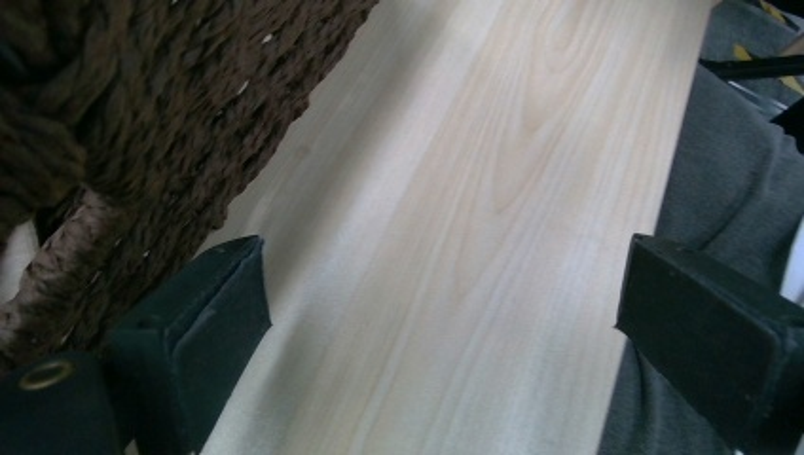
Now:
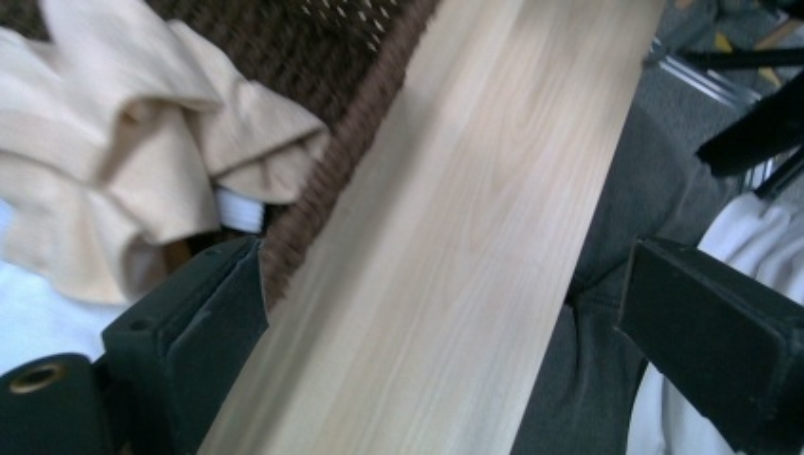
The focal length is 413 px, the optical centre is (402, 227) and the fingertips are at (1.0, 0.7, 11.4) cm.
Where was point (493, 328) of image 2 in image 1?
[535, 333]
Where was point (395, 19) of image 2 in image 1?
out of view
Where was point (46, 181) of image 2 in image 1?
out of view
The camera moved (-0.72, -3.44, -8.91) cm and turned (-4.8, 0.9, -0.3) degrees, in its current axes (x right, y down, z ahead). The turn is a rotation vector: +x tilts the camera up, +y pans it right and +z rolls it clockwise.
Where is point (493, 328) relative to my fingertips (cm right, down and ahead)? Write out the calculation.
Match in image 1: (535, 333)
Lens distortion: small
Without the rotation = (535, 333) rotated by (4.8, -0.9, 0.3) degrees = (525, 297)
Parallax in x = 525 − 493 = 32 px
Pixels from centre = 525 − 402 = 123 px
Depth = (focal length × move right − pixels from centre × move ahead) / parallax = (413 × (-0.72) − 123 × (-8.91)) / 32 = (-297.36 − (-1095.93)) / 32 = 798.57 / 32 = 25.0 cm
Right of the camera = (x − centre x) × depth / focal length = (493 − 402) × 25.0 / 413 = 5.5 cm
Down from the camera = (y − centre y) × depth / focal length = (328 − 227) × 25.0 / 413 = 6.1 cm
Offset = (right, down, depth) − fingertips = (5.5, 6.1, 25.0) − (1.0, 0.7, 11.4) = (4.5, 5.4, 13.6) cm
Between the fingers? no
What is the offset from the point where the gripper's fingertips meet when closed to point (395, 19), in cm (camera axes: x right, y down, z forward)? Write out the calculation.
Match in image 1: out of view, so can't triangulate
Depth ≈ 21.4 cm
Right of the camera = (x − centre x) × depth / focal length = (395 − 402) × 21.4 / 413 = -0.4 cm
Down from the camera = (y − centre y) × depth / focal length = (19 − 227) × 21.4 / 413 = -10.8 cm
Offset = (right, down, depth) − fingertips = (-0.4, -10.8, 21.4) − (1.0, 0.7, 11.4) = (-1.4, -11.5, 10.0) cm
Between the fingers? no
